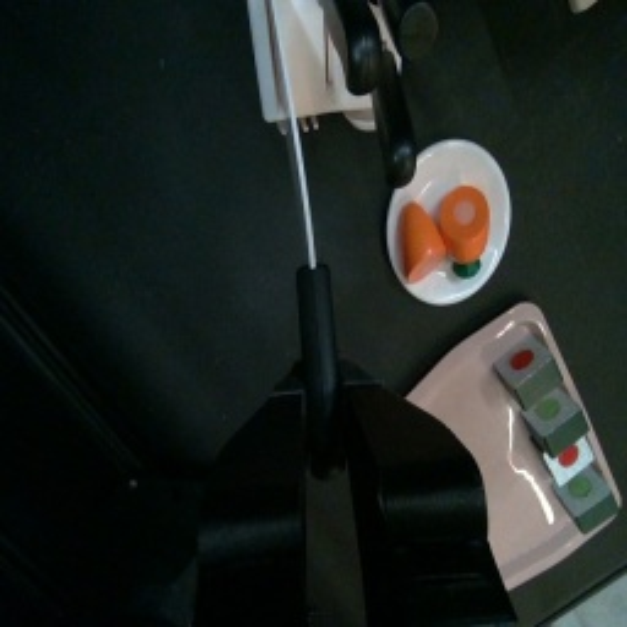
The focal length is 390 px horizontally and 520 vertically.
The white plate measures 9.7 centimetres across.
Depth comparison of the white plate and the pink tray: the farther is the pink tray.
